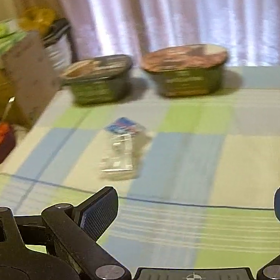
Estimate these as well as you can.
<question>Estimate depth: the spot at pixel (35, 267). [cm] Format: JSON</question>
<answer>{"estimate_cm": 6.1}</answer>
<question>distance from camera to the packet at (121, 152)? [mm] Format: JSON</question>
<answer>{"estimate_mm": 537}</answer>
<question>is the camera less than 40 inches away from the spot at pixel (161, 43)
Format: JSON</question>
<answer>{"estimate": false}</answer>
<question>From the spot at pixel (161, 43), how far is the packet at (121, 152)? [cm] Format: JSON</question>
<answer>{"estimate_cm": 126.7}</answer>
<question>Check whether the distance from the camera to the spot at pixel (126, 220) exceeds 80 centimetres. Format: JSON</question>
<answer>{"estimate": false}</answer>
